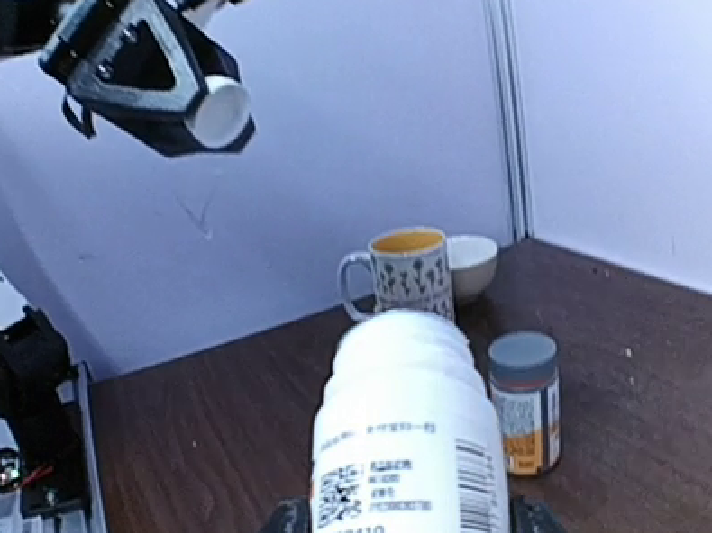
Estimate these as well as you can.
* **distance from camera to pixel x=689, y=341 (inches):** 23.1
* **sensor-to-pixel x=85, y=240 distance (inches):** 28.9
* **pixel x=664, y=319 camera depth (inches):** 25.3
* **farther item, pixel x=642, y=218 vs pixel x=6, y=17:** pixel x=642, y=218
